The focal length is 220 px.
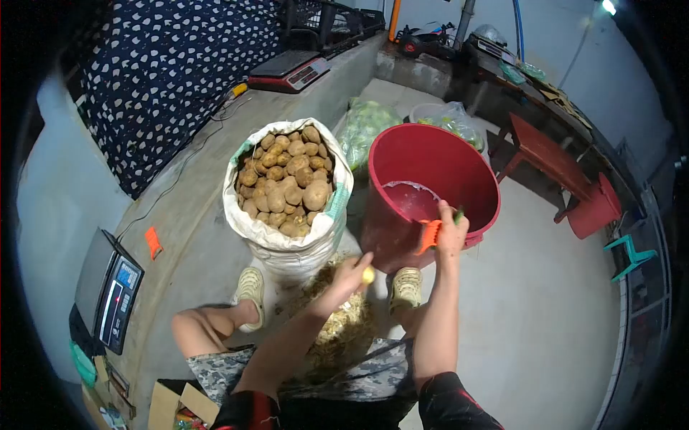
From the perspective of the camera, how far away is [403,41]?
5.441 ft

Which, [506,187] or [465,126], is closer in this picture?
[465,126]

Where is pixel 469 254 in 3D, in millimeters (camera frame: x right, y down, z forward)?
(631, 225, 1066)

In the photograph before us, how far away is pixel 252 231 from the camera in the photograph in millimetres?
506

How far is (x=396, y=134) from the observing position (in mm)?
724

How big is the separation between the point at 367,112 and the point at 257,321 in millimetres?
1212

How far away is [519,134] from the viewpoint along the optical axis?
3.417 ft

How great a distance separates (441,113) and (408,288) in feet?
3.777

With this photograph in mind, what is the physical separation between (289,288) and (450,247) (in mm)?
748

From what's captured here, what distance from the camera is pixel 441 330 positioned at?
13.59 inches

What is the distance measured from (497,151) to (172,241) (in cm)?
217.6

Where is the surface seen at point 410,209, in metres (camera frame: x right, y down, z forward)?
(0.239, -0.016, 0.905)

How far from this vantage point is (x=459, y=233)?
363 millimetres

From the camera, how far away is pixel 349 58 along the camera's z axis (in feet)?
4.095

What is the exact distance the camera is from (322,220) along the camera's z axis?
1.779 feet

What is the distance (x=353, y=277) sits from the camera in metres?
0.466

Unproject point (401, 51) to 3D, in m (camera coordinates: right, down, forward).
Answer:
(0.467, -1.599, 1.699)

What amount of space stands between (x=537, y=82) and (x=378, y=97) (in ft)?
4.568

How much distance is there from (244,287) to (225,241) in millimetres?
229
